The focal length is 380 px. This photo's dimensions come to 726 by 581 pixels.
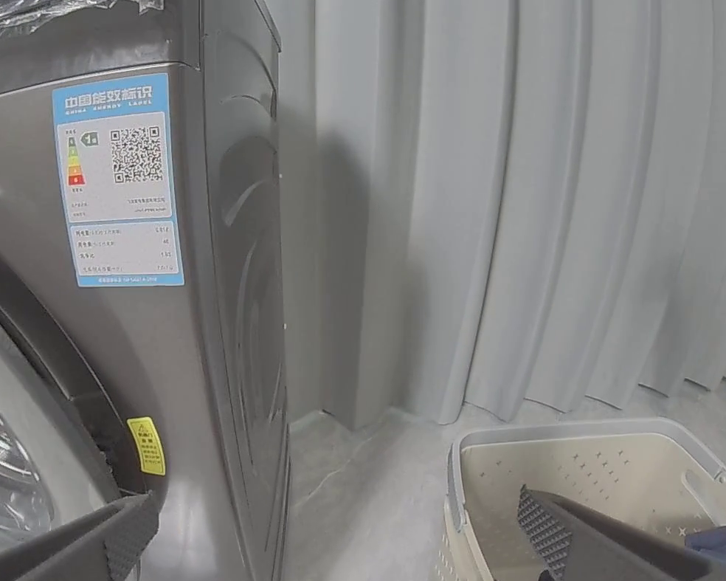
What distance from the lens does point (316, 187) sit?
0.770 metres

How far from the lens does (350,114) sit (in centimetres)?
68.8

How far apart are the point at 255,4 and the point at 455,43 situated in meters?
0.512

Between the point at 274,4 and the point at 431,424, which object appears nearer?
the point at 274,4

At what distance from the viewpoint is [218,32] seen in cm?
19.7

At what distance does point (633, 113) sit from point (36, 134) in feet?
3.329

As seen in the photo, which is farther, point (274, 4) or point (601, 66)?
point (601, 66)

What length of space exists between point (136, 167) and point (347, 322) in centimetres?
68.1

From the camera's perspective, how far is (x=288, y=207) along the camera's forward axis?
731 millimetres

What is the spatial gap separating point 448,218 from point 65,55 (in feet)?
2.402

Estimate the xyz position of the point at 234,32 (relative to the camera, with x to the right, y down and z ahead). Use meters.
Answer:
(-0.088, -0.185, 0.235)

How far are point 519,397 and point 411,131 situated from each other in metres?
0.705

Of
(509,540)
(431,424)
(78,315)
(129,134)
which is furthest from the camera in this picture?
(431,424)

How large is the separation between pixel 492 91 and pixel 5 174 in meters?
0.743

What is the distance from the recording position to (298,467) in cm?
81.0

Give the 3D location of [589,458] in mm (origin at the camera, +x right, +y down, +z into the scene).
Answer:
(333, 240, 488)

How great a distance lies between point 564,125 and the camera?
70.9 cm

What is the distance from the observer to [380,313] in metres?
0.829

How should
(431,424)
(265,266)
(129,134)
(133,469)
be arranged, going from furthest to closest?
(431,424) → (265,266) → (133,469) → (129,134)

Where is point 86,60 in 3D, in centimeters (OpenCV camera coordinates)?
(-13.2, -11.5, 14.3)

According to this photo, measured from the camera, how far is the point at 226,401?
0.804 feet

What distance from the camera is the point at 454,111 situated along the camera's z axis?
721 millimetres

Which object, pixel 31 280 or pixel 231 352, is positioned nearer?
pixel 31 280
